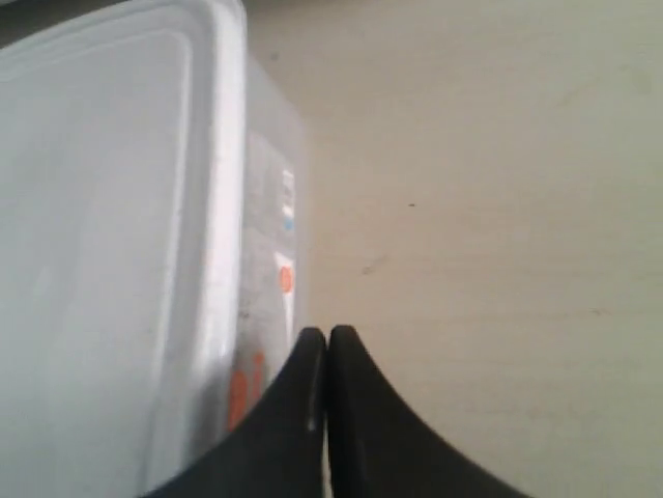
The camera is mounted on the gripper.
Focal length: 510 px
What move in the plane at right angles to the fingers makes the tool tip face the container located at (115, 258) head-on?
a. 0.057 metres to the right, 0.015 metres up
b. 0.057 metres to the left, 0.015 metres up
b. 0.057 metres to the left, 0.015 metres up

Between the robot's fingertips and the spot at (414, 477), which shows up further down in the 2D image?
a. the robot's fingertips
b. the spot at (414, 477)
b. the spot at (414, 477)

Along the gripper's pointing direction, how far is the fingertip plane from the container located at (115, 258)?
0.026 metres

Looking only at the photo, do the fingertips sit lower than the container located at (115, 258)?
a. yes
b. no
a. yes

